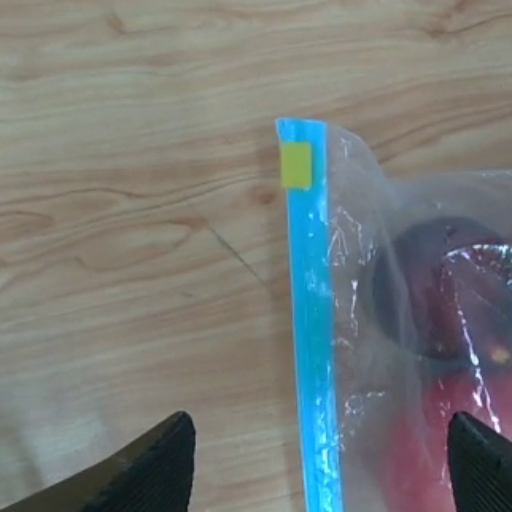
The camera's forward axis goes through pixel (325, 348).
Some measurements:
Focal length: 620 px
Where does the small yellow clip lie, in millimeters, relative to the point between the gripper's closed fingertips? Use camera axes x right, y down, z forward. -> (-9, -83, 48)
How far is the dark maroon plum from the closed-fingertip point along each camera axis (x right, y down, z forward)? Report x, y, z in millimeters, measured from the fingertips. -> (38, -35, 52)
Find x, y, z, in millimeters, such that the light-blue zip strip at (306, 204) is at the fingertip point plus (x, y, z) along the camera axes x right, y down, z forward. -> (-5, -67, 51)
